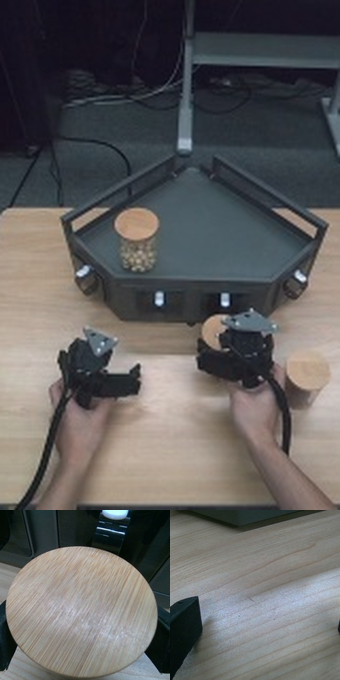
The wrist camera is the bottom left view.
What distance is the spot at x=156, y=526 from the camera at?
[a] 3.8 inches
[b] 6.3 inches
[a]
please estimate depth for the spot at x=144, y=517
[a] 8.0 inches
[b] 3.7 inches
[b]
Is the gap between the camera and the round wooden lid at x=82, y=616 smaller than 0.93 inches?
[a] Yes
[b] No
[b]
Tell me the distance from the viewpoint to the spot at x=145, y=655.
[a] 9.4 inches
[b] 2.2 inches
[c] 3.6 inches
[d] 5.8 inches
[d]
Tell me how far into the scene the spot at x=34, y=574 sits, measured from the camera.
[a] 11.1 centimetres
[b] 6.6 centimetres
[b]
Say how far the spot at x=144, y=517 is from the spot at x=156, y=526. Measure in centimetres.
0.9 centimetres
